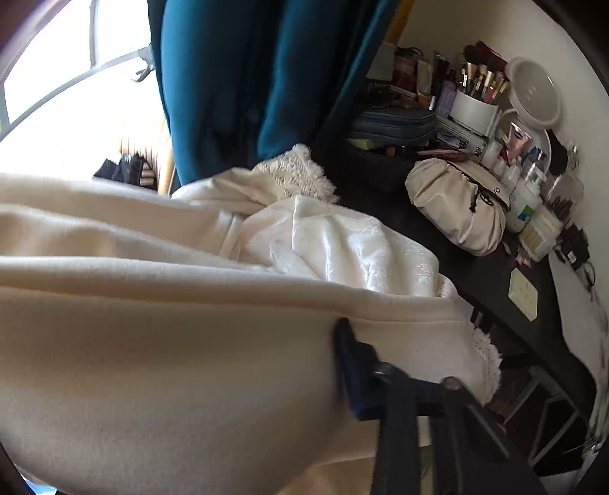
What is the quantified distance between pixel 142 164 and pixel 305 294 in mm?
504

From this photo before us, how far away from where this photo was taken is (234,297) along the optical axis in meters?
0.09

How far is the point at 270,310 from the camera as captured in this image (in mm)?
99

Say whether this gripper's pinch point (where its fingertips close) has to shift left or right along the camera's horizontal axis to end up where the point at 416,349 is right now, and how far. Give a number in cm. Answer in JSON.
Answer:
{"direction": "right", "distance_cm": 7.1}

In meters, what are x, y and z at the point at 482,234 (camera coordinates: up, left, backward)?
(0.040, -0.267, -0.269)

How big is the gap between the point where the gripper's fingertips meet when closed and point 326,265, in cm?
8.7

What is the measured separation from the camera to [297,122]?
0.28 m

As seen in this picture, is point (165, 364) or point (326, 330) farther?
point (326, 330)

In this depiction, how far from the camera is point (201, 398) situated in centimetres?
6.6

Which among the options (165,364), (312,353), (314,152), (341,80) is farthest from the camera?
(314,152)

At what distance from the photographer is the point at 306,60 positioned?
0.664ft

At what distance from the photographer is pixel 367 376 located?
0.255 feet

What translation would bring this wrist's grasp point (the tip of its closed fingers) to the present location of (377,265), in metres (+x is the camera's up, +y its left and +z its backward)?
(0.033, -0.064, -0.065)

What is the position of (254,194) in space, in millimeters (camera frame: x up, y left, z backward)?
(88, 61, -291)

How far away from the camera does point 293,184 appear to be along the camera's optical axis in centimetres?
29.2

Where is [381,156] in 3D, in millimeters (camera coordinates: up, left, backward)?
(177, -134, -349)

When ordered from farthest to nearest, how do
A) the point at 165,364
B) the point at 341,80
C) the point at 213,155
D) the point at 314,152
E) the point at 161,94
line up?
the point at 314,152
the point at 213,155
the point at 341,80
the point at 161,94
the point at 165,364

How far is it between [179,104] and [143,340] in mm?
261

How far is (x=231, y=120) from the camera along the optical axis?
0.886 ft

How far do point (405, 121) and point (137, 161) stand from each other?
1.752ft

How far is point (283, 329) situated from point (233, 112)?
0.29 m

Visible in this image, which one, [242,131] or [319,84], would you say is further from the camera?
[242,131]

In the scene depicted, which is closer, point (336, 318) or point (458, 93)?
point (336, 318)

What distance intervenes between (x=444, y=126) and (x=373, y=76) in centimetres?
21.4

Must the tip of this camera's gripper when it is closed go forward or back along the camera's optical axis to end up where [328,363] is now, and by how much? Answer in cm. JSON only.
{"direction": "back", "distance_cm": 2.9}

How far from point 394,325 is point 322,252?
10.6 cm

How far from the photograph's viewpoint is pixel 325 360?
10.0cm
